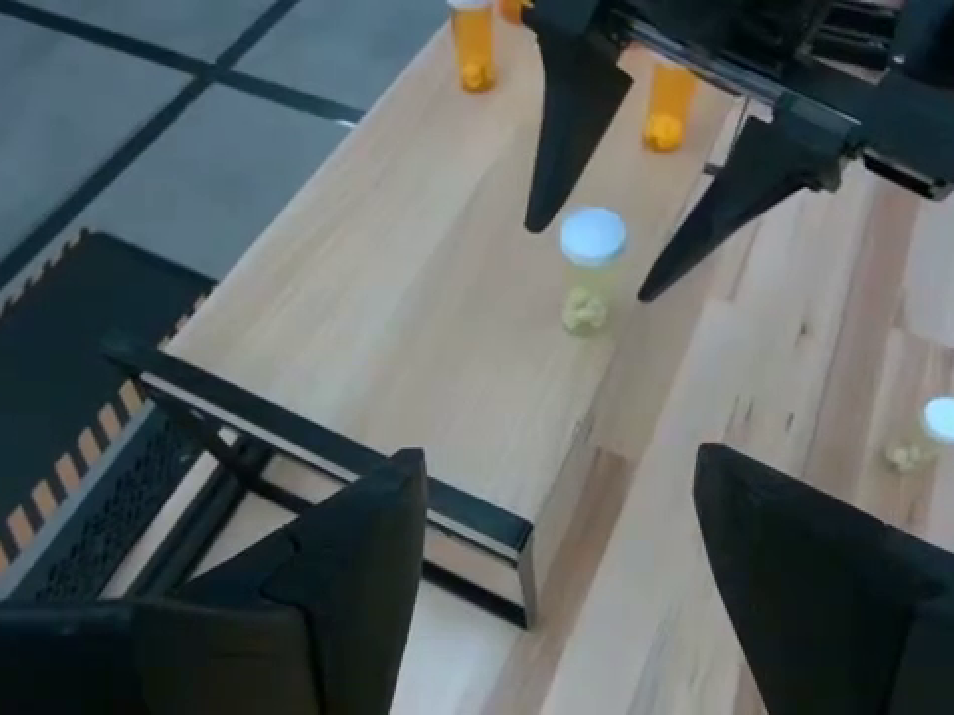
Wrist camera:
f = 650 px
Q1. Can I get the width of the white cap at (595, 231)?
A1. 1 inch.

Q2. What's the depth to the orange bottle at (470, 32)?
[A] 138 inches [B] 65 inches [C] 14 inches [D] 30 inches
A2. [C] 14 inches

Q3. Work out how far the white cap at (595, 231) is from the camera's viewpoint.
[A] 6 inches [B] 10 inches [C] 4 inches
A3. [B] 10 inches

